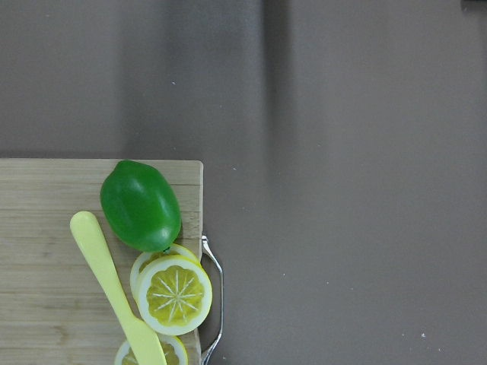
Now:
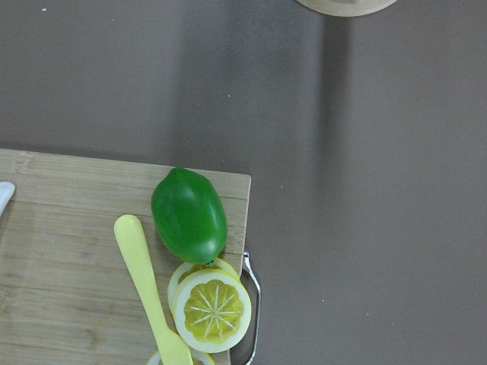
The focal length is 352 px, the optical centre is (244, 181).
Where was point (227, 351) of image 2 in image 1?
[195, 331]
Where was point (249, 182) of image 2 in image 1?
[201, 167]
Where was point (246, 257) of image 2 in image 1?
[205, 240]
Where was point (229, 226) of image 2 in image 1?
[184, 212]
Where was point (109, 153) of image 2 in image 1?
[59, 151]
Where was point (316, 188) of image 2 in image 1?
[268, 167]
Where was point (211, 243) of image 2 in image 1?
[163, 231]
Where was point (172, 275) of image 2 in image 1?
[132, 265]
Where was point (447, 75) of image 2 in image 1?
[388, 44]
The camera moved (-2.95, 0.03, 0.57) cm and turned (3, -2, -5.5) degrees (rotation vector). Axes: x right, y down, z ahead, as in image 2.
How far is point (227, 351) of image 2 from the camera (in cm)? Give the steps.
Same point in image 1: (195, 331)
Lens distortion: small
With the camera's turn undone = (195, 331) rotated by (-3, 2, 5.5) degrees = (191, 347)
Shift in x = 191 - 227 = -36 px
Pixels from centre = 191 - 244 = -53 px
Depth = (focal length × move right - pixels from centre × move ahead) / shift = (352 × (-2.95) - (-53) × 0.57) / (-36) = (-1038.4 - (-30.21)) / (-36) = -1008.19 / (-36) = 28.0 cm
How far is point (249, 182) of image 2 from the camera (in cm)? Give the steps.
Same point in image 1: (201, 167)
Lens distortion: small
With the camera's turn undone = (201, 167) rotated by (-3, 2, 5.5) degrees = (214, 182)
Shift in x = 214 - 249 = -35 px
Pixels from centre = 214 - 244 = -30 px
Depth = (focal length × move right - pixels from centre × move ahead) / shift = (352 × (-2.95) - (-30) × 0.57) / (-35) = (-1038.4 - (-17.1)) / (-35) = -1021.3 / (-35) = 29.2 cm
